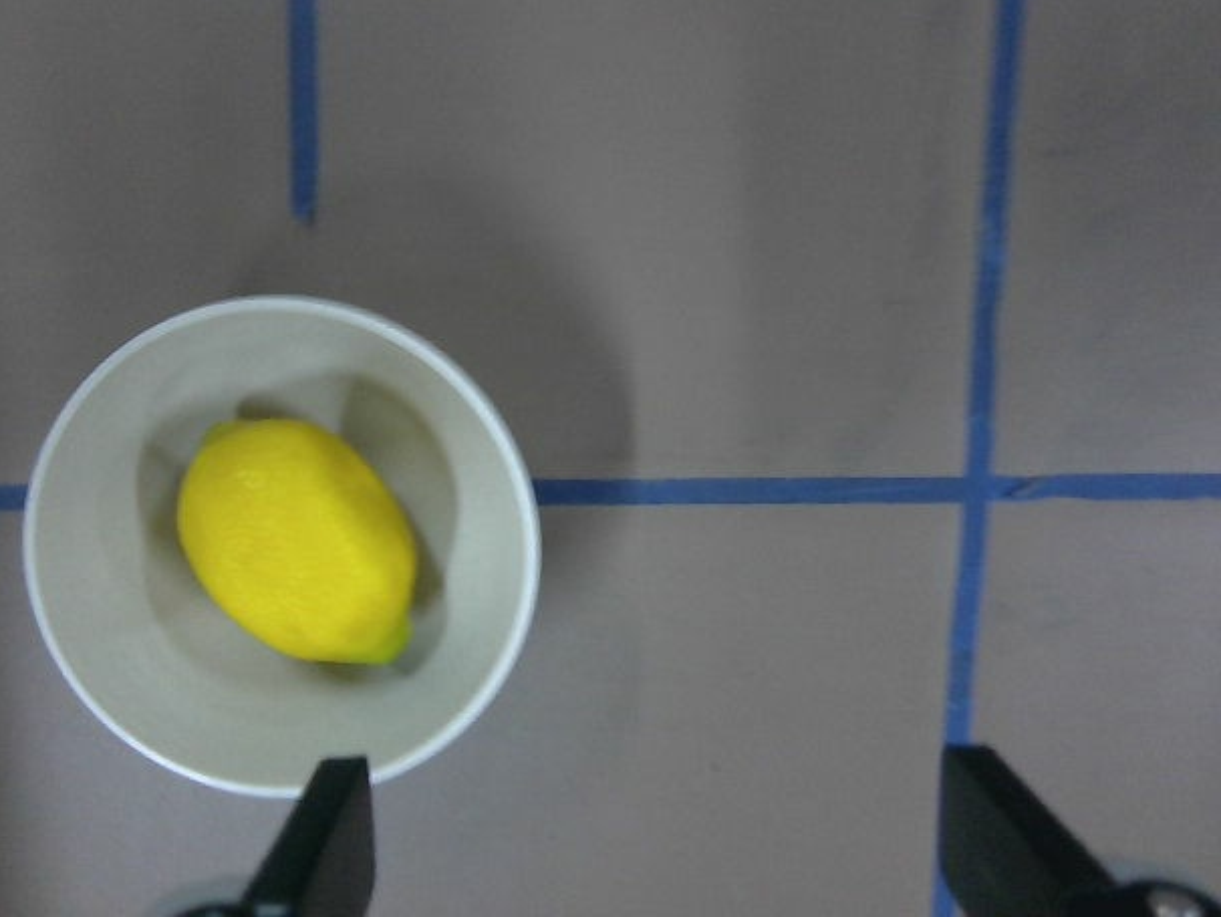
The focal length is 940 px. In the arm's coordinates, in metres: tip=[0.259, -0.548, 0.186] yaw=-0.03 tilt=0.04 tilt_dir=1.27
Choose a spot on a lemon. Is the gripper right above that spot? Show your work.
Lemon: pixel (297, 539)
Going straight down, the gripper lands at: (609, 549)
Gap right in the image ≈ -0.098 m
Gap up in the image ≈ 0.017 m
Image right, in the arm's axes = (cos(yaw), sin(yaw)) = (cos(-0.03), sin(-0.03)) = (1.000, -0.030)
Image up, in the arm's axes = (-sin(yaw), cos(yaw)) = (0.030, 1.000)
Move = gap right × image right + gap up × image up = -0.098 × (1.000, -0.030) + 0.017 × (0.030, 1.000) = (-0.097, 0.020) m
Target = tip + move = (0.259, -0.548) + (-0.097, 0.020) = (0.162, -0.528) m
Length of the move = √((-0.097)² + 0.020²) = 0.099 m
Lined up (within 0.02 m)? 0.099 ≥ 0.02, so no
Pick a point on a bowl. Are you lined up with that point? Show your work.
Bowl: pixel (242, 716)
Going straight down, the gripper lands at: (609, 549)
Gap right in the image ≈ -0.124 m
Gap up in the image ≈ -0.045 m
Image right, in the arm's axes = (cos(yaw), sin(yaw)) = (cos(-0.03), sin(-0.03)) = (1.000, -0.030)
Image up, in the arm's axes = (-sin(yaw), cos(yaw)) = (0.030, 1.000)
Move = gap right × image right + gap up × image up = -0.124 × (1.000, -0.030) + (-0.045) × (0.030, 1.000) = (-0.125, -0.041) m
Target = tip + move = (0.259, -0.548) + (-0.125, -0.041) = (0.134, -0.589) m
Length of the move = √((-0.125)² + (-0.041)²) = 0.132 m
Lined up (within 0.02 m)? 0.132 ≥ 0.02, so no
